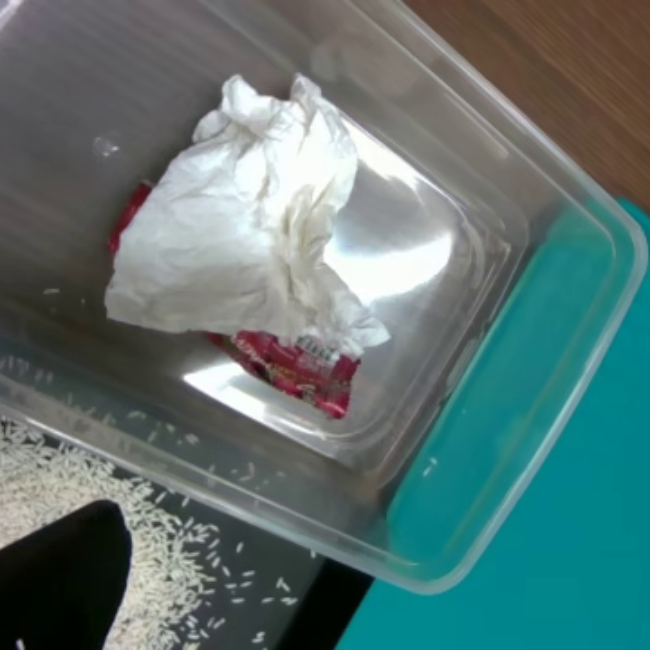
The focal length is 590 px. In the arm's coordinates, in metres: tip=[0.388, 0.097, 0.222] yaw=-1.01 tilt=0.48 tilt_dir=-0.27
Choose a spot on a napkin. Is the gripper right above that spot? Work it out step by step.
Napkin: pixel (257, 206)
Spot straight below the gripper: (267, 347)
Error right in the image ≈ -0.003 m
Error up in the image ≈ 0.062 m
Image right, in the arm's axes = (cos(yaw), sin(yaw)) = (cos(-1.01), sin(-1.01)) = (0.532, -0.847)
Image up, in the arm's axes = (-sin(yaw), cos(yaw)) = (0.847, 0.532)
Move = error right * image right + error up * image up = -0.003 * (0.532, -0.847) + 0.062 * (0.847, 0.532) = (0.051, 0.036) m
Goal = tip + move = (0.388, 0.097) + (0.051, 0.036) = (0.439, 0.133) m
Distance to move = sqrt(0.051^2 + 0.036^2) = 0.062 m
Lined up (within 0.02 m)? 0.062 >= 0.02, so no
